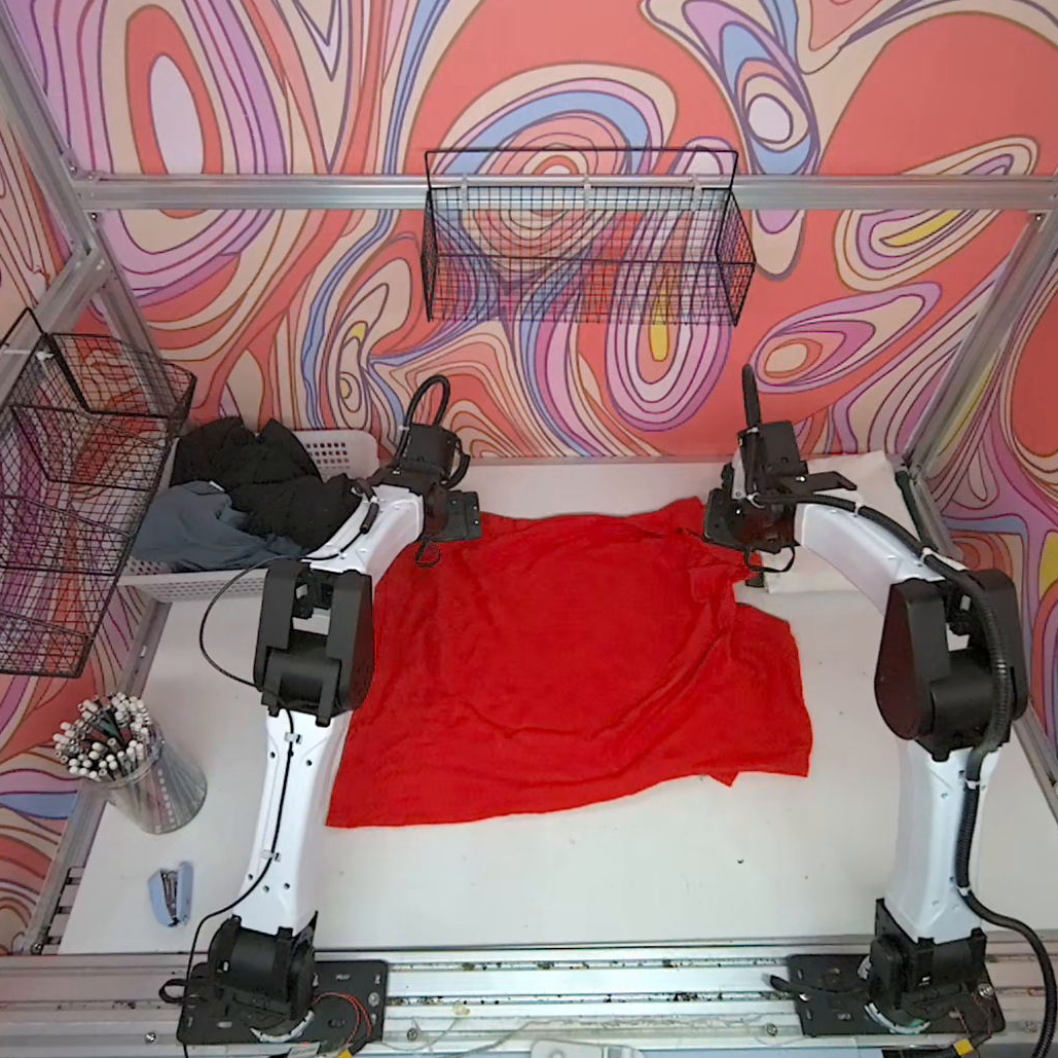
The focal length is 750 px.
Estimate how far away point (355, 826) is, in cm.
86.4
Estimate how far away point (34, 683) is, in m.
0.866
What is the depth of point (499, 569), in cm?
109.1
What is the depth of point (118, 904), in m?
0.806
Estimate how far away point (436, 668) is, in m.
0.992
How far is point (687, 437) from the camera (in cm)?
124.6
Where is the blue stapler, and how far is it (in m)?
(173, 890), 0.799 m
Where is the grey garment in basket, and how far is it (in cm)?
(186, 527), 101.3 cm
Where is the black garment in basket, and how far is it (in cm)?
(275, 478), 107.9 cm
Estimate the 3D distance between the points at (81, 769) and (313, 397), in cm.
65.0
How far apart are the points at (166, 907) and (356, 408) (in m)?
0.735
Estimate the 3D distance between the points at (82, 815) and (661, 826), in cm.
69.8
